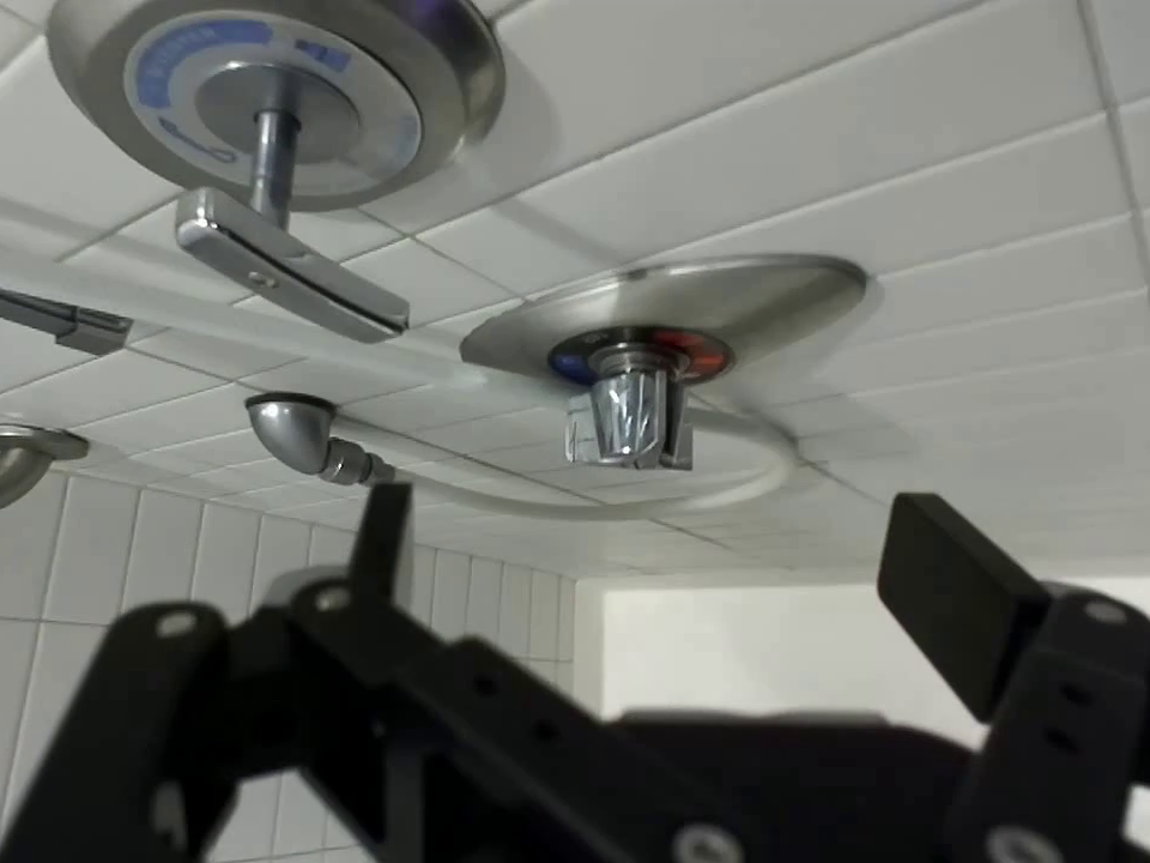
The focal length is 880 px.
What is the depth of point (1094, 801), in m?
0.076
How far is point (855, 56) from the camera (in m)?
0.255
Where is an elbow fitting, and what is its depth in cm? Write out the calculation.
Location: (290, 432)
Endpoints: (303, 474), (336, 409)
Apparent size = sqrt((336 - 303)^2 + (474 - 409)^2) = 73 px
True size ≈ 5.0 cm
Distance from the camera = focal length * true size / apparent size = 880 * 5.0 / 73 = 60.3 cm
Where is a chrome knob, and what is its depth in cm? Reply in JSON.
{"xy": [630, 415], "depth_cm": 44.6}
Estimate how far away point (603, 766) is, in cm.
7.9
